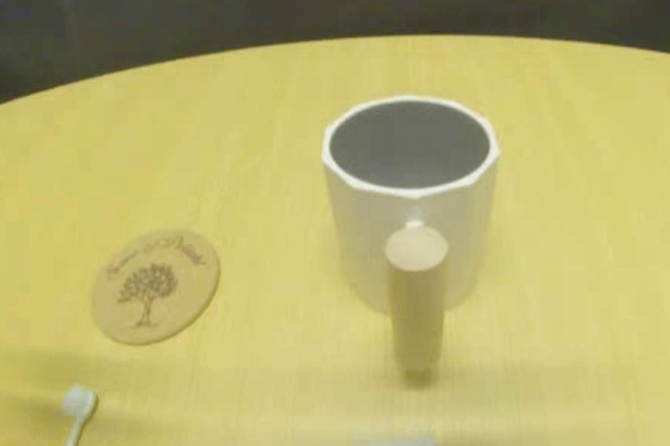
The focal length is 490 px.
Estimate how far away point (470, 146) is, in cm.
22.6
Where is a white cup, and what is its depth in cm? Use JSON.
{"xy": [407, 147], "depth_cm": 25.0}
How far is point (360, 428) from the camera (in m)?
0.232
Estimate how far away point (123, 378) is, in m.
0.257
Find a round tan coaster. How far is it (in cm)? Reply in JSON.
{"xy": [158, 279], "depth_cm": 29.4}
